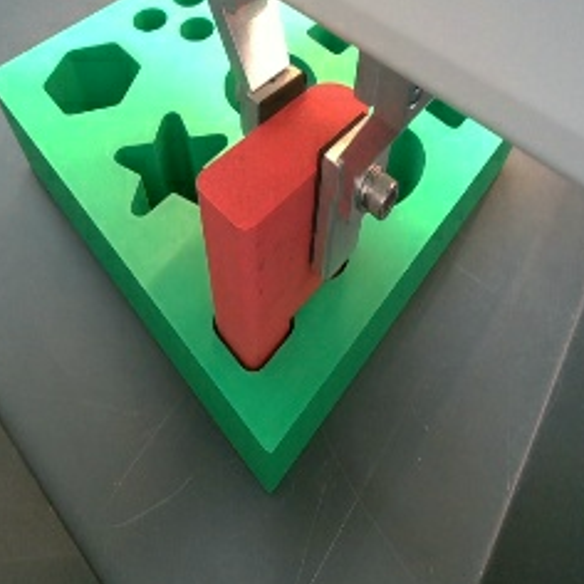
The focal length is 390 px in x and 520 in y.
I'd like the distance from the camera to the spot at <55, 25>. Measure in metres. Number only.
0.336

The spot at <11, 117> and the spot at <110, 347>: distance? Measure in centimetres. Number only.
12.0

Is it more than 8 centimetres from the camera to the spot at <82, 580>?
Yes

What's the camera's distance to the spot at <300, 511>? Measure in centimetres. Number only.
17.7

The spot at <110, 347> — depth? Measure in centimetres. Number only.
20.6

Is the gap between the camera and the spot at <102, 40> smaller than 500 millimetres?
Yes

